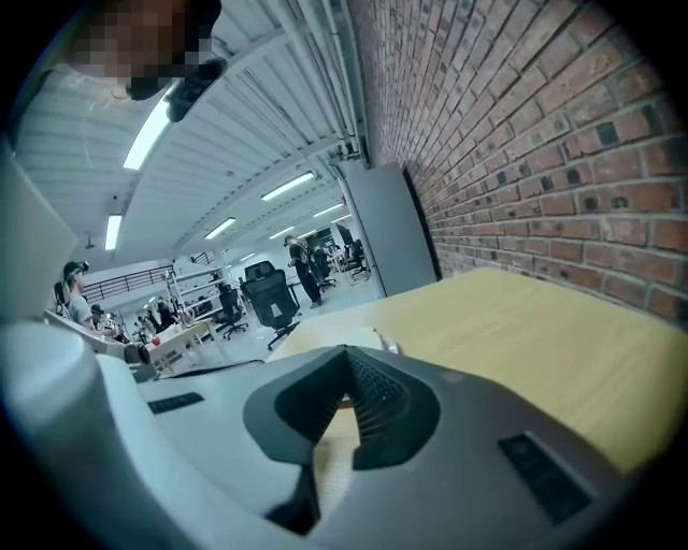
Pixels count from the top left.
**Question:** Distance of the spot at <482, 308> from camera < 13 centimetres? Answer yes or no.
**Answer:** no

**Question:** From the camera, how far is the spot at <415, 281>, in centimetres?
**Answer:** 147.1 centimetres

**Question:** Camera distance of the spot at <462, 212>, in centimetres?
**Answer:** 73.2 centimetres

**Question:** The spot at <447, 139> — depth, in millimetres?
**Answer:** 558 millimetres

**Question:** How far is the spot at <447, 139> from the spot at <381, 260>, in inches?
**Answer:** 41.7 inches

